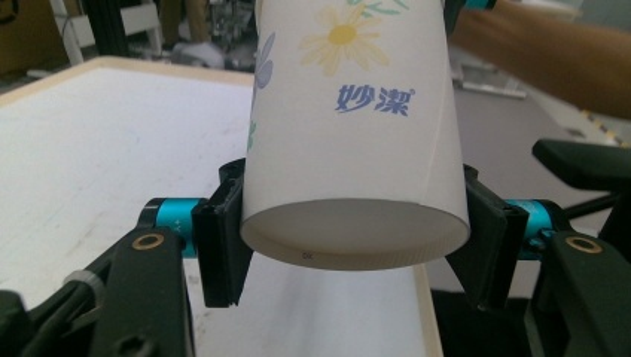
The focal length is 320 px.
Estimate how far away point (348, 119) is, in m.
0.070
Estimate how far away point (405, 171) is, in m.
0.068
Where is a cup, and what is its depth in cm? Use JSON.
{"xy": [350, 134], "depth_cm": 6.9}
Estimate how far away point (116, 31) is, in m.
1.187
